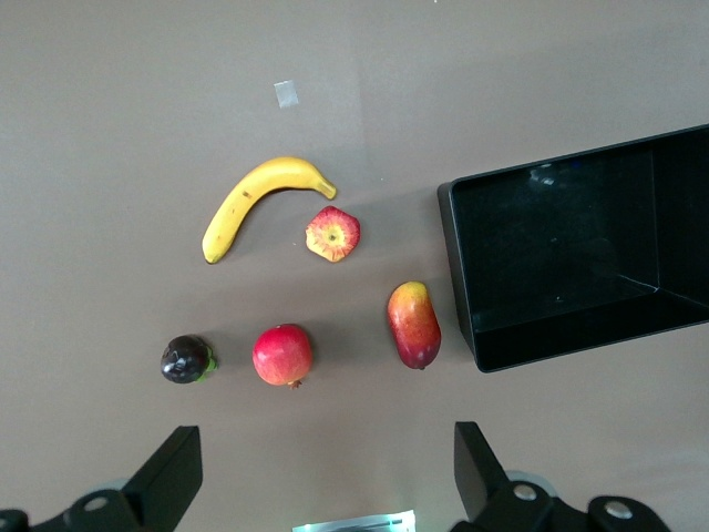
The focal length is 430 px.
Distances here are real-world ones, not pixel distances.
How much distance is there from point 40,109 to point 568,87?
2.203 feet

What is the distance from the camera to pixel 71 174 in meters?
0.547

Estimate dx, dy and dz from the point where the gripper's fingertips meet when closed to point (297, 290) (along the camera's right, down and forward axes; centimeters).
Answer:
(-7.4, -3.4, 43.3)

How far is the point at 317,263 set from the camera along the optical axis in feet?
1.936

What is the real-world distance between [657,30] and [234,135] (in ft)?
1.834

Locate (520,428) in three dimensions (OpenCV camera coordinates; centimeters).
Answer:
(25.3, 24.6, 66.7)

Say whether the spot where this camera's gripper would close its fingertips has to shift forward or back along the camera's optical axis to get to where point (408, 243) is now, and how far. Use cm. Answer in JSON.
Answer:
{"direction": "forward", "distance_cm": 42.8}

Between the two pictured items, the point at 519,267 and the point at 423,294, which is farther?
the point at 519,267

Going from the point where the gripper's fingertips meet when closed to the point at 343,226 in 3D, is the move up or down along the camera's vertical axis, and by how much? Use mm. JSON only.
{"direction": "up", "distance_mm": 116}

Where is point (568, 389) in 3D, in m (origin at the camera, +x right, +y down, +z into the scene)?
(0.325, 0.183, 0.657)

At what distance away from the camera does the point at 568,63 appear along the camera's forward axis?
550 millimetres

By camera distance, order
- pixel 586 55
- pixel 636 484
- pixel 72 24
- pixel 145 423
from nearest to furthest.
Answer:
pixel 72 24 < pixel 586 55 < pixel 145 423 < pixel 636 484

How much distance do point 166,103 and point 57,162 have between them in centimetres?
16.1

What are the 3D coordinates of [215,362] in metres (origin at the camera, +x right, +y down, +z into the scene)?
(-0.204, 0.132, 0.614)

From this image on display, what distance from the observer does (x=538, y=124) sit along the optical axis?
1.854 feet

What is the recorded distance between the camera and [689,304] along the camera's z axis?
57.1 cm

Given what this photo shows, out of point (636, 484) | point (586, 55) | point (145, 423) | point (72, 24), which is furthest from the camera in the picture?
point (636, 484)

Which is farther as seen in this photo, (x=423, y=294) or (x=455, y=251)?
(x=423, y=294)

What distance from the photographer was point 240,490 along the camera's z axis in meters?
0.663

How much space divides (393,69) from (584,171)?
29.2 cm

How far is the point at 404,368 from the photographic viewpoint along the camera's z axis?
0.633 m

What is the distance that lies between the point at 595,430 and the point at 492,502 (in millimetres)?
694

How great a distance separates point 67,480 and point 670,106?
1015 mm

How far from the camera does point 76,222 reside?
0.560 m

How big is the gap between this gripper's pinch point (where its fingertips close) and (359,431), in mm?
521

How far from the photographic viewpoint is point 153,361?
1.997 ft

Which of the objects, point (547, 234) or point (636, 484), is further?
point (636, 484)
